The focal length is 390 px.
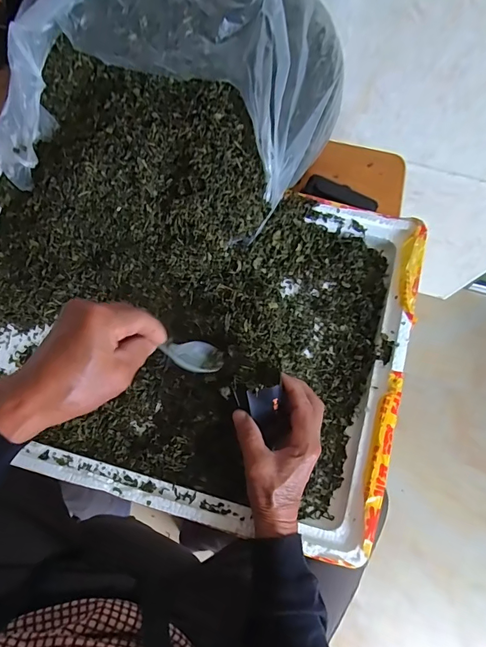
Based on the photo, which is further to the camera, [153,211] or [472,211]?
[472,211]

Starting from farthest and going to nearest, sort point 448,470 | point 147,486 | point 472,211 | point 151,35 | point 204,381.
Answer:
1. point 448,470
2. point 472,211
3. point 151,35
4. point 204,381
5. point 147,486

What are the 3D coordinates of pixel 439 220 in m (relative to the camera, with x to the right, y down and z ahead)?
(0.402, -0.204, 0.918)

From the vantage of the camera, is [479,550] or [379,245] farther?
[479,550]

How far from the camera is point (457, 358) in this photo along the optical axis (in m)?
1.136

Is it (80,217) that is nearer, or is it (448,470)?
(80,217)

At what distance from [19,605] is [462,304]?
3.950ft

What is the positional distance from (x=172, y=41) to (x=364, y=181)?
1.098 feet

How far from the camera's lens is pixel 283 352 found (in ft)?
1.660

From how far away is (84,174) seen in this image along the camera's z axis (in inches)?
19.13

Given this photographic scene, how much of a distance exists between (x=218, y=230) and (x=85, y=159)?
0.182 meters

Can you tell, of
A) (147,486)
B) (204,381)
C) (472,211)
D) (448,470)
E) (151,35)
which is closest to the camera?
(147,486)

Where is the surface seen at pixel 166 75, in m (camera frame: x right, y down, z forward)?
(-0.105, -0.315, 0.548)

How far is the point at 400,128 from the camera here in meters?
0.757

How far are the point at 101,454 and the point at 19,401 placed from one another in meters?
0.210

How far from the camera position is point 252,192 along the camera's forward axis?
514 millimetres

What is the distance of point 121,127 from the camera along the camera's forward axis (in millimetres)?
501

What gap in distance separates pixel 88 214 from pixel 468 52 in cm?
56.9

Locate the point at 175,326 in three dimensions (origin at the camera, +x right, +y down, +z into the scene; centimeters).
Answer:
(-9.1, 0.7, 49.9)

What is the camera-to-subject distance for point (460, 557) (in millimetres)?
936

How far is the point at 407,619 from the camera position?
0.882m

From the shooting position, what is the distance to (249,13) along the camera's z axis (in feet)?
1.744

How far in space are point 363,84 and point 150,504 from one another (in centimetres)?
71.0
